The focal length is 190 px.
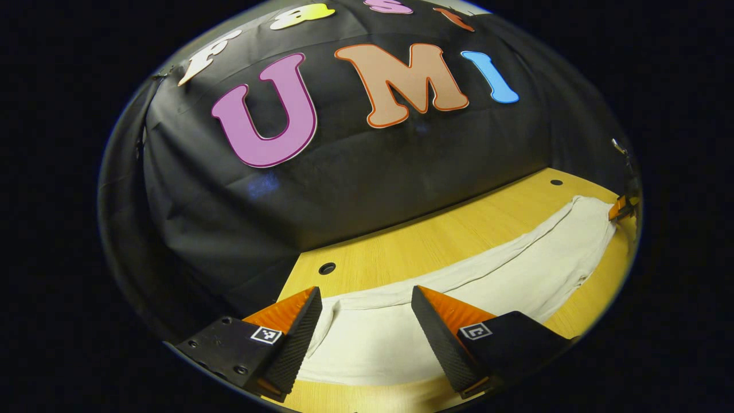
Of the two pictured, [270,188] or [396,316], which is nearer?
[396,316]

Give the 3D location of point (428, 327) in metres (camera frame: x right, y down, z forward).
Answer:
(0.042, 0.090, 0.096)

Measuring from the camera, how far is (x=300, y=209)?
49.9cm

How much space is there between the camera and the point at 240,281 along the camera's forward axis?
553 mm

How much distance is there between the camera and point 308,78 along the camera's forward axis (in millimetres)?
321

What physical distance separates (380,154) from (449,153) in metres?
0.203

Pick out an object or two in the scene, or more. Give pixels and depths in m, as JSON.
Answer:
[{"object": "yellow wooden desk", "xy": [436, 234], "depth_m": 0.472}]

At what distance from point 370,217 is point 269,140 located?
14.71 inches

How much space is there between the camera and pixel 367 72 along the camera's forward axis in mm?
336

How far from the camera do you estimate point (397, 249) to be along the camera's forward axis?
18.76 inches

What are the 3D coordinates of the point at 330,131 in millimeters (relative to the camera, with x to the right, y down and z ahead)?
(-87, -214, 401)

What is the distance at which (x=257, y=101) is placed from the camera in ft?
1.074

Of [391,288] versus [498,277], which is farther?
[391,288]

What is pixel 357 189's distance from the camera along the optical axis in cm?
49.3

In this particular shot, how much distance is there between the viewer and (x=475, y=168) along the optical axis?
496 mm

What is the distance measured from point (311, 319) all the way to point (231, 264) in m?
0.634

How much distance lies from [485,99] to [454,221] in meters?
0.470

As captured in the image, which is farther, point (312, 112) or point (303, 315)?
point (312, 112)
